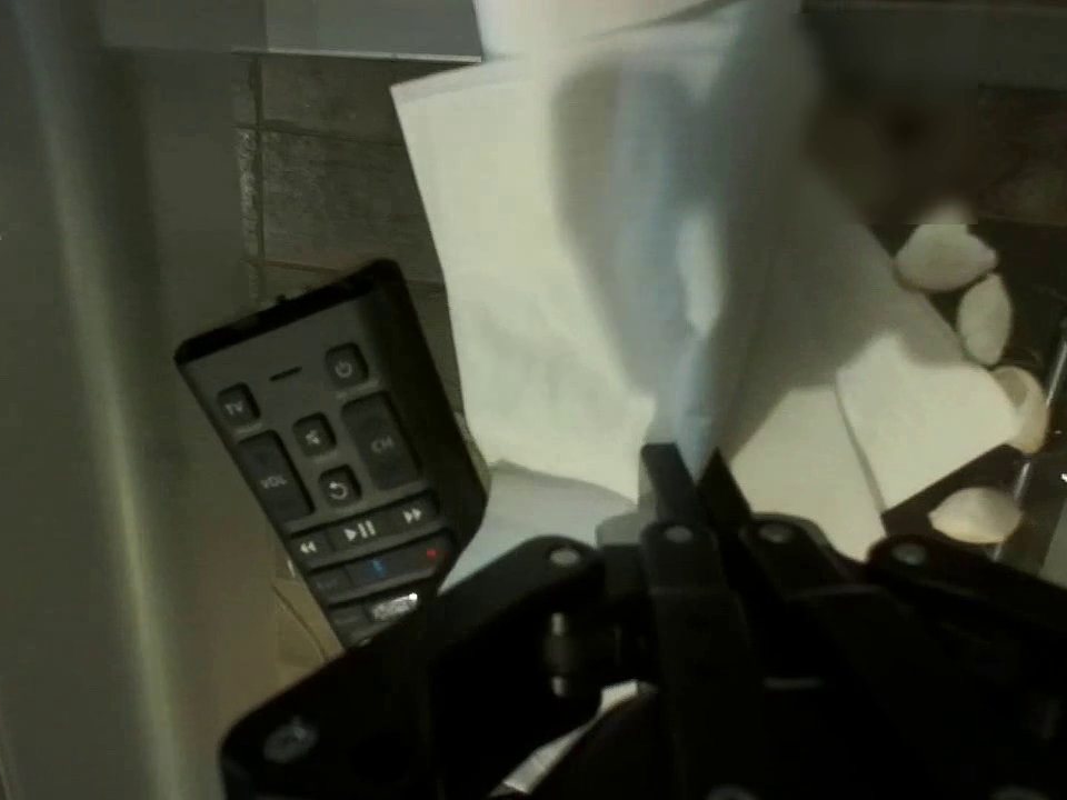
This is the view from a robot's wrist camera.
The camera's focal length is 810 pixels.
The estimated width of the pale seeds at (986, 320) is 0.014 m.
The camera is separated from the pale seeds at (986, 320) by 0.193 m.
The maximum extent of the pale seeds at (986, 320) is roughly 0.021 m.
